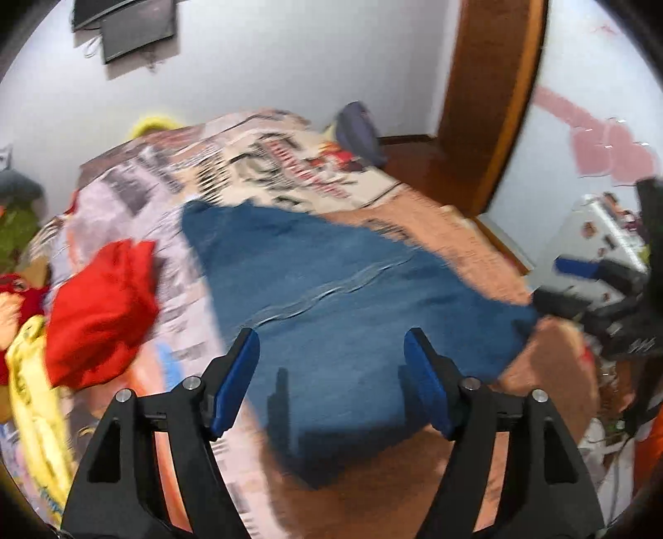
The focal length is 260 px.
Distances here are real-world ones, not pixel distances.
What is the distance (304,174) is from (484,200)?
0.970 metres

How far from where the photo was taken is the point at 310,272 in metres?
0.235

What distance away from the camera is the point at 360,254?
0.817 feet

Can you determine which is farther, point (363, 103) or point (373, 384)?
point (363, 103)

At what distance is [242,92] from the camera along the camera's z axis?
108.4 centimetres

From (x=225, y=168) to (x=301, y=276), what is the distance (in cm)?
39.0

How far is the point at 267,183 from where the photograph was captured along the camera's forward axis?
478 mm

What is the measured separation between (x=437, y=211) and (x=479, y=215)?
91.6 centimetres

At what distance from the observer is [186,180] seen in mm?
488

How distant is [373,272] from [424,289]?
4.8 centimetres

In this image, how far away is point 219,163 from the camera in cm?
49.2

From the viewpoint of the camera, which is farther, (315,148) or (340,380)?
(315,148)

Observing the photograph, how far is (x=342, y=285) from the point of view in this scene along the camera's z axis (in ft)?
0.725

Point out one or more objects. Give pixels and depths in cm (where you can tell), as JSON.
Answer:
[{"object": "red garment", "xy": [99, 307]}, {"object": "yellow cloth", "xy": [32, 398]}, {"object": "blue denim garment", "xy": [331, 290], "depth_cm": 21.6}]

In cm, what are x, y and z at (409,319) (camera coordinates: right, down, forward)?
(5.9, 4.1, 18.8)

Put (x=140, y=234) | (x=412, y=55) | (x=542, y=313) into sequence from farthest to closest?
(x=412, y=55) > (x=140, y=234) > (x=542, y=313)

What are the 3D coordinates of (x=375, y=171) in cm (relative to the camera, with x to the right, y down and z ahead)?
(10.2, -22.7, 57.2)

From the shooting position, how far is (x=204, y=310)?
262 millimetres
